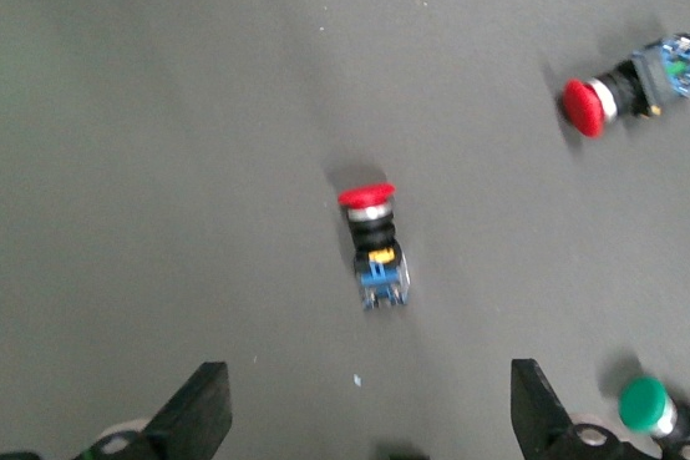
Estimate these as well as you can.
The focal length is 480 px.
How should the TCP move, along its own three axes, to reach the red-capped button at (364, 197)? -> 13 mm to the left / 58 mm up / 140 mm forward
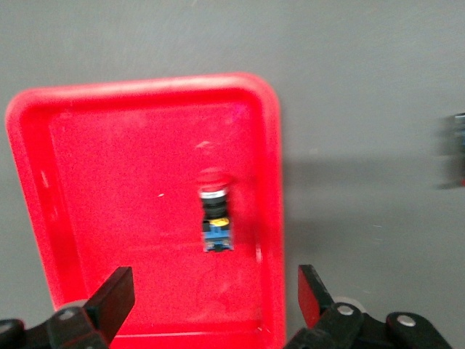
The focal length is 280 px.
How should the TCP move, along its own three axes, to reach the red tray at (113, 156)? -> 121 mm to the left / 72 mm up / 146 mm forward
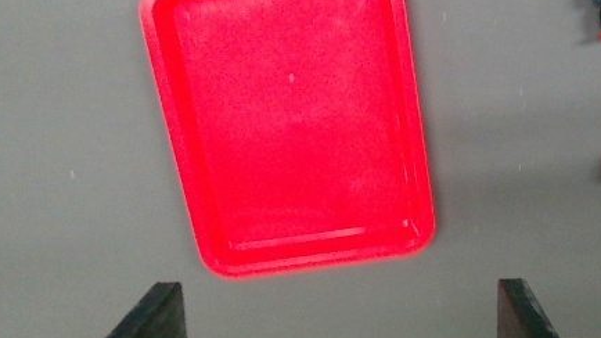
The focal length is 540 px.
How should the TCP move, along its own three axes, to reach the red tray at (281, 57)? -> 91 mm to the left / 85 mm up / 417 mm forward
